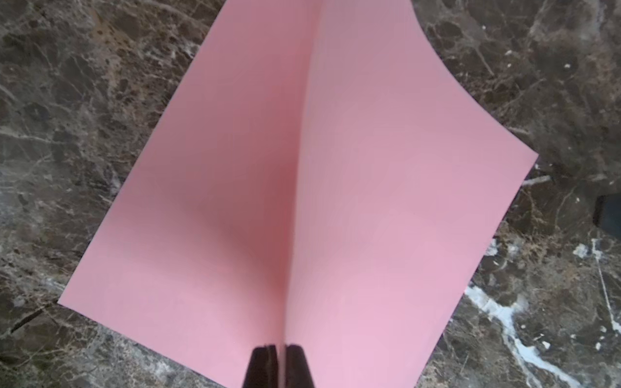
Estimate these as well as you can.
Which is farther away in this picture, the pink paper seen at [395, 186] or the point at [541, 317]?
point at [541, 317]
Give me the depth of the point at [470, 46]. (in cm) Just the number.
19.1
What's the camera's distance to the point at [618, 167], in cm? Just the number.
22.4
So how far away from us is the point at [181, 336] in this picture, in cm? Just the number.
16.3
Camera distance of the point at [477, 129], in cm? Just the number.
19.8
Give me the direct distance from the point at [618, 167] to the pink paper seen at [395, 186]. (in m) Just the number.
0.148
